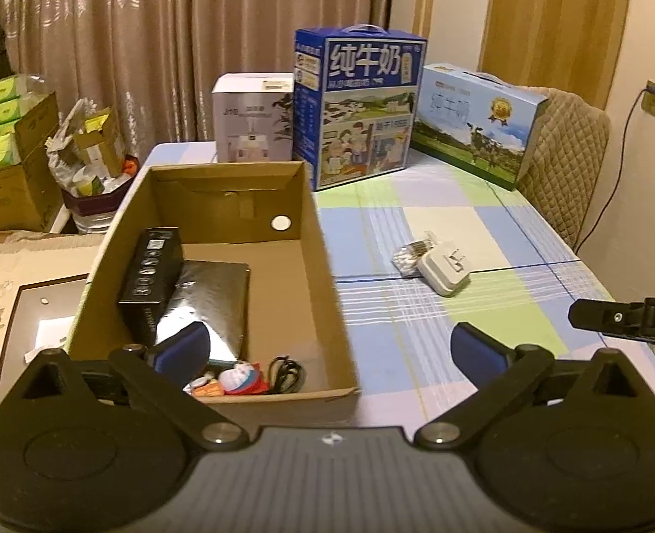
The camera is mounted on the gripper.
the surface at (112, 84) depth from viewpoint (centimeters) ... 135.6
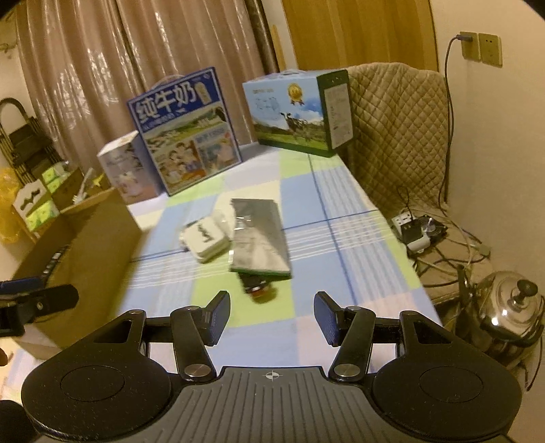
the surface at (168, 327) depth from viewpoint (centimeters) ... 8.3
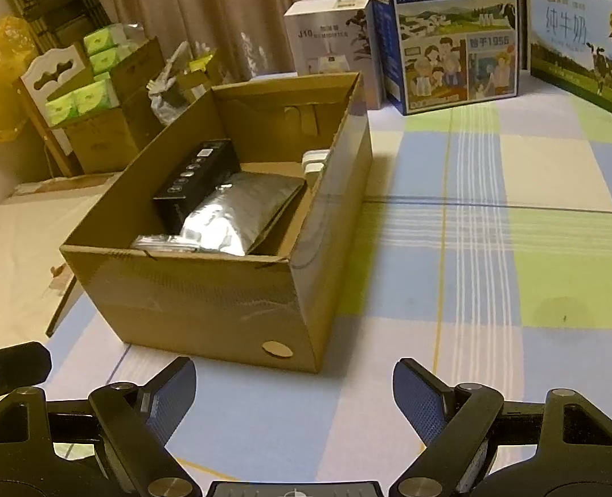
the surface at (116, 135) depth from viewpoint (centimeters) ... 122.6
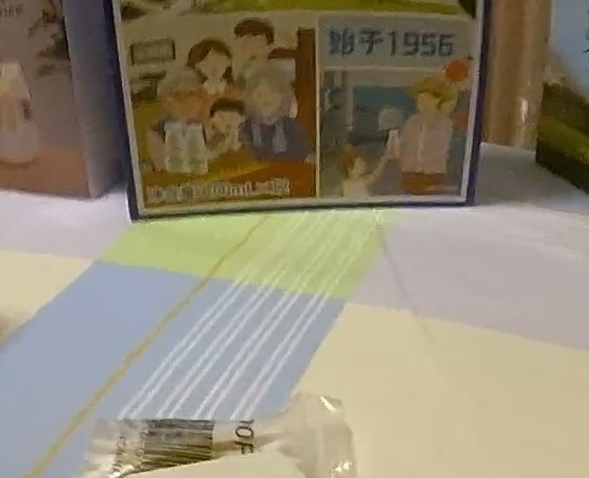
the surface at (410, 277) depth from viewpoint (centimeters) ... 36.1
